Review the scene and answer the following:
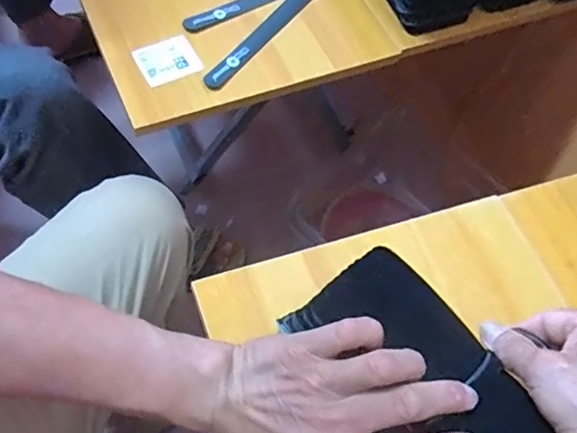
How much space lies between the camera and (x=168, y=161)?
1051mm

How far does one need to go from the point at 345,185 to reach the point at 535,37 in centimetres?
40.3

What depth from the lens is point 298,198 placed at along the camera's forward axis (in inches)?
43.18

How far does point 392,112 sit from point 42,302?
2.770 ft

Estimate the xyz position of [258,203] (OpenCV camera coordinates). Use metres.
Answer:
(-0.068, -0.024, 1.086)

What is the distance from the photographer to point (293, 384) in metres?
0.33

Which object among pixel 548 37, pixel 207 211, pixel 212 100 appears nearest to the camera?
pixel 212 100

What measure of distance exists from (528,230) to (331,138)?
590 millimetres

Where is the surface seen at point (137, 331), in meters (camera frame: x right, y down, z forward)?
(-0.098, 0.074, 0.330)

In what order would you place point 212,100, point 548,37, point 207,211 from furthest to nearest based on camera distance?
1. point 207,211
2. point 548,37
3. point 212,100

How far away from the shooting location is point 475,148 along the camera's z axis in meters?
1.03

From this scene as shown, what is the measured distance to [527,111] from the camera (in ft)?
3.23

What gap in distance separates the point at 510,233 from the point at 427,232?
0.237ft

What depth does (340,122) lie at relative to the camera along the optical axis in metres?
1.05

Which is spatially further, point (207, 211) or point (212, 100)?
point (207, 211)

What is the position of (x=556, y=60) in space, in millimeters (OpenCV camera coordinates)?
(428, -252, 936)

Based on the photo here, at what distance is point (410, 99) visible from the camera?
3.370 feet

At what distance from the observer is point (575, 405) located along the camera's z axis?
0.30 m

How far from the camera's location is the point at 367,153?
3.531 ft

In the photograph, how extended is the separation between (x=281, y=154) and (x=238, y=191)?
0.11 meters

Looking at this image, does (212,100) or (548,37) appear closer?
(212,100)

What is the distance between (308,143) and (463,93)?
288 mm
